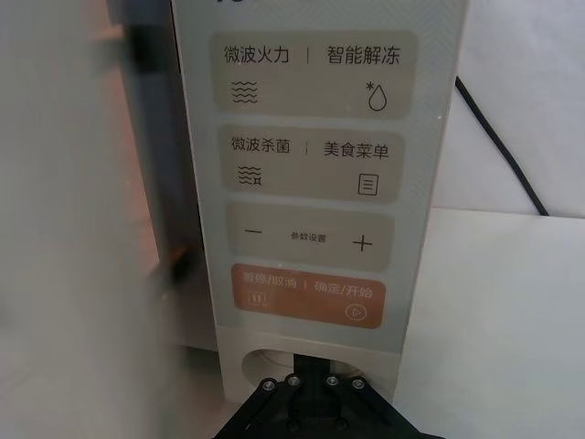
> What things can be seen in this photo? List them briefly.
microwave control panel, open door, black gripper, black cable
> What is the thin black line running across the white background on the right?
a cable
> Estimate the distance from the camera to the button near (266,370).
Roughly 0.173 metres.
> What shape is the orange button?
rounded rectangle
